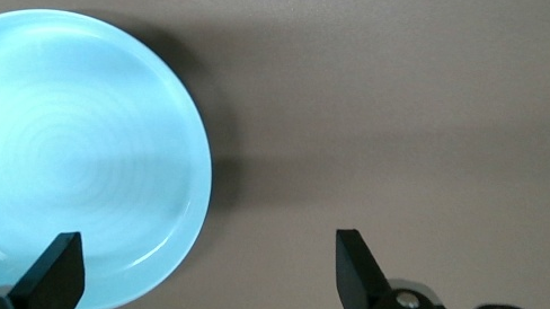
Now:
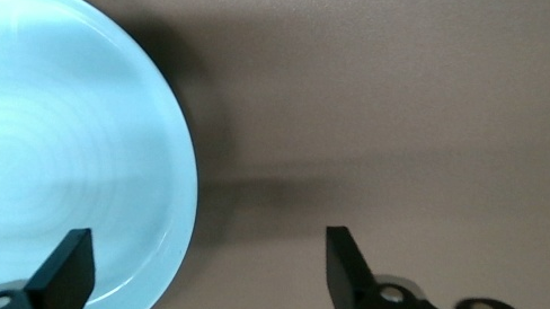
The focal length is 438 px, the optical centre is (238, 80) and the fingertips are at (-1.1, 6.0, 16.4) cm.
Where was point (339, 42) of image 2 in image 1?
[336, 42]
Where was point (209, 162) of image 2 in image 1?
[219, 146]
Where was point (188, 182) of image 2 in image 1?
[204, 163]
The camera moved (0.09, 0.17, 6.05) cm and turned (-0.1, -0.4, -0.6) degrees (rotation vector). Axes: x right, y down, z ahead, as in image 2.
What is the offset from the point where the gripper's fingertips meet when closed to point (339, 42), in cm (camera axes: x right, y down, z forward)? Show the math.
In image 1: (336, 42)
Lens distortion: small
With the camera's turn undone = (336, 42) rotated by (0.1, 0.4, 0.6) degrees = (340, 42)
Shift in x = 340 - 339 = 1 px, too small to triangulate
Depth: about 19.4 cm
Right of the camera = (x - centre x) * depth / focal length = (339 - 238) * 19.4 / 438 = 4.5 cm
Down from the camera = (y - centre y) * depth / focal length = (42 - 80) * 19.4 / 438 = -1.7 cm
From the fingertips = (right, down, depth) - fingertips = (4.5, -1.7, 19.4) - (-1.1, 6.0, 16.4) = (5.6, -7.7, 3.0) cm
Between the fingers? no
